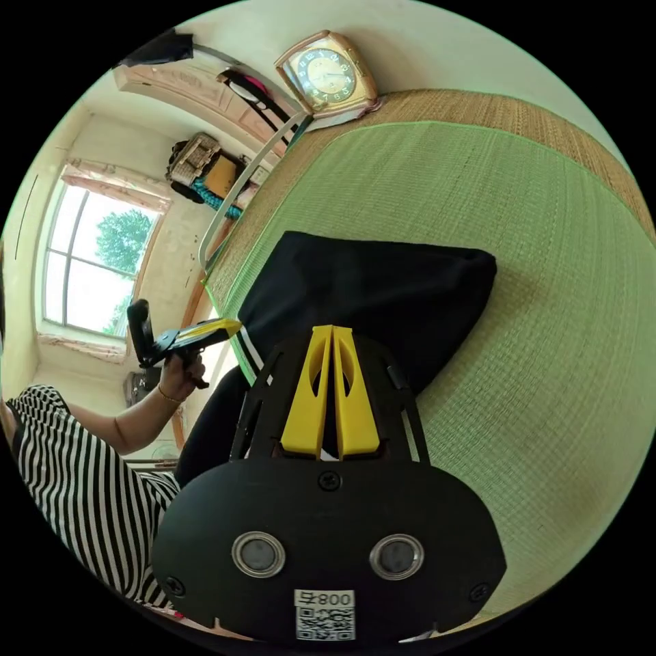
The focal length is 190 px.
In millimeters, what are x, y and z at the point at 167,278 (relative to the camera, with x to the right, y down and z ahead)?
(-2683, -902, 2378)

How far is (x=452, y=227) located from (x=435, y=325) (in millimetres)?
163

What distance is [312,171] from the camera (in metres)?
0.471

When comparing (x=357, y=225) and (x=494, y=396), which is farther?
(x=357, y=225)

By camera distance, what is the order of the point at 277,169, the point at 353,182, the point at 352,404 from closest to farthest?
the point at 352,404 → the point at 353,182 → the point at 277,169

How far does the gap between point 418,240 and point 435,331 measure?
0.500 feet

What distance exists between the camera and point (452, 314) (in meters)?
0.190

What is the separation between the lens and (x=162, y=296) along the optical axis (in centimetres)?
247.5

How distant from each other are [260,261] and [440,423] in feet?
1.803

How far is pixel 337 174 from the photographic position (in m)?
0.399

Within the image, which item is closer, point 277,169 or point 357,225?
point 357,225

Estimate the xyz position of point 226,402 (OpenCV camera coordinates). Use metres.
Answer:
(-0.253, 0.166, 0.407)

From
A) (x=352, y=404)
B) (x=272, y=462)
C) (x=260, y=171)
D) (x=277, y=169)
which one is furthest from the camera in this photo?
(x=260, y=171)

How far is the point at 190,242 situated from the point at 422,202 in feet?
11.122

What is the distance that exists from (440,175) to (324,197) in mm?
275

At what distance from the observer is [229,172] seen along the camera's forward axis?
5.317 feet

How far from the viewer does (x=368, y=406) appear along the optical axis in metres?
0.073

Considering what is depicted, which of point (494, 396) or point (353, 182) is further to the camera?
point (353, 182)

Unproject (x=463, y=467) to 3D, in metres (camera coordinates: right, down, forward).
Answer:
(0.154, 0.155, 0.160)

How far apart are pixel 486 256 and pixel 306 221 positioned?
397mm

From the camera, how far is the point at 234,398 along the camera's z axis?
414 mm

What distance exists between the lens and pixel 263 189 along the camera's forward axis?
652 mm

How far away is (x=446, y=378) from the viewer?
199 mm
